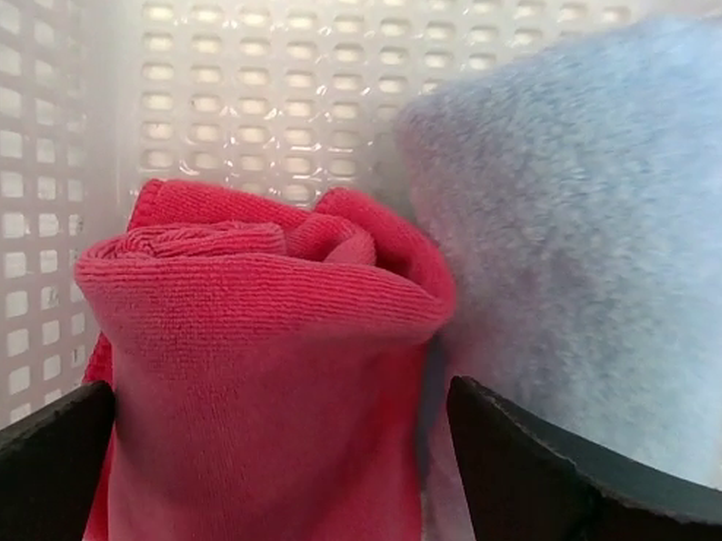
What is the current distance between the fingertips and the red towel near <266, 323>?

about 3.5 cm

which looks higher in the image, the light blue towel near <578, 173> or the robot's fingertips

the light blue towel near <578, 173>

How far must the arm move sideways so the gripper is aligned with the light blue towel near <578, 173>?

right by 6.7 cm

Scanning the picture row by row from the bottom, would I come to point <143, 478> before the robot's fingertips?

yes

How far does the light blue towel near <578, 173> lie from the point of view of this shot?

about 12.6 cm

